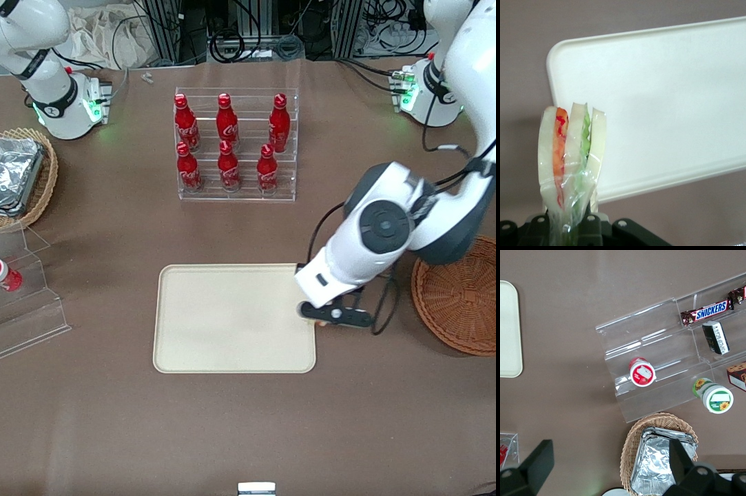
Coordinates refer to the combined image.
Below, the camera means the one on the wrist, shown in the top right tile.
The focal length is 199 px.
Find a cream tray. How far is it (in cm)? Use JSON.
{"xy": [662, 102], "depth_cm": 33.6}
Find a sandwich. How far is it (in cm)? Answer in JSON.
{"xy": [569, 153], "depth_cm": 13.9}
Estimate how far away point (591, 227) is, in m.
0.10
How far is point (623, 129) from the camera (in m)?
0.33
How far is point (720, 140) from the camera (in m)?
0.37
